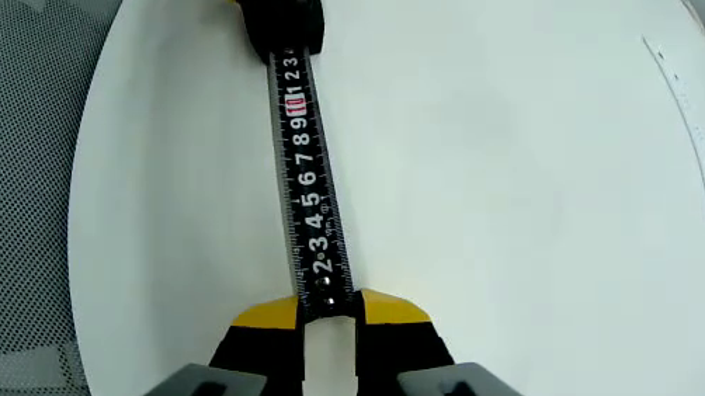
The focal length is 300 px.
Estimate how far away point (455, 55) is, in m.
0.168
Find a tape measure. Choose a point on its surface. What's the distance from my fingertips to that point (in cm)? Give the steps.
Where the fingertips would meet: at (341, 292), depth: about 12.5 cm
Tape measure: at (318, 250), depth: about 12.2 cm
Forward = object depth - fingertip depth = 12.2 - 12.5 = -0.3 cm
Right of the fingertips: about -1.0 cm
Down from the fingertips: about -2.2 cm
Straight-line distance = sqrt(forward^2 + right^2 + down^2) = sqrt((-0.3)^2 + (-1.0)^2 + (-2.2)^2) = 2.4 cm
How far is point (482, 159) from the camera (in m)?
0.144
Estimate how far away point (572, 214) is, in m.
0.128
